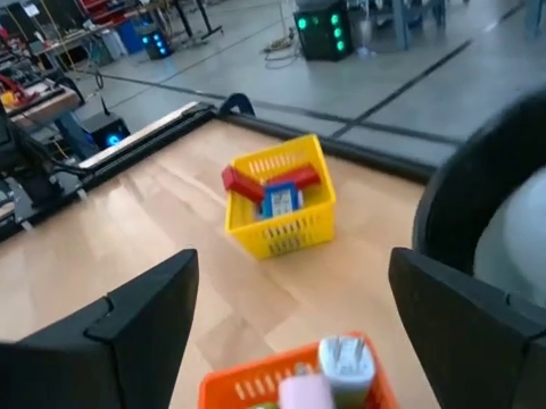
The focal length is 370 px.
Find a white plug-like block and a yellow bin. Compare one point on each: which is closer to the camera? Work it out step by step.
White plug-like block: pixel (347, 362), depth ≈ 20.7 cm
Yellow bin: pixel (273, 236), depth ≈ 37.3 cm
Compare the depths: 20.7 < 37.3
Answer: white plug-like block
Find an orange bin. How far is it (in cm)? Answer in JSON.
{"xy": [236, 387], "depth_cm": 24.2}
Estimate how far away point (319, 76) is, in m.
3.287
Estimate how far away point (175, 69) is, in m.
5.265
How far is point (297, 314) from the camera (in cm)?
32.9
